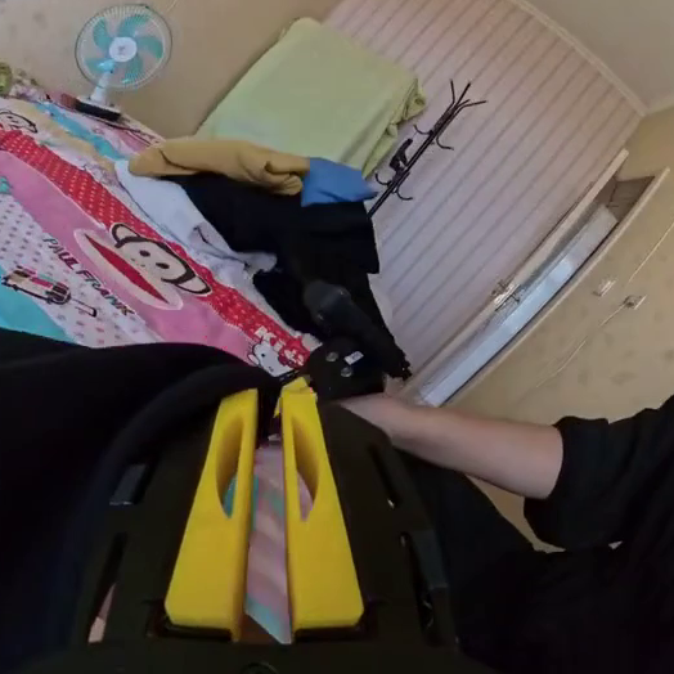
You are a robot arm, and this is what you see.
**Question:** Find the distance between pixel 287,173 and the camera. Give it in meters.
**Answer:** Its depth is about 0.779 m.

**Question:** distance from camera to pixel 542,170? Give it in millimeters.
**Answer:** The depth is 2197 mm.

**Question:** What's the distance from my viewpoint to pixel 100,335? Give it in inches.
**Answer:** 13.7 in from the camera.

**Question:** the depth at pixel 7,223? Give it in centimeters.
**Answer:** I'd estimate 36.6 cm.

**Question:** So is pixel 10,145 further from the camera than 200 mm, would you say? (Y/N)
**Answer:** Y

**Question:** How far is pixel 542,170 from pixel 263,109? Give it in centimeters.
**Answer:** That's roughly 185.5 cm.

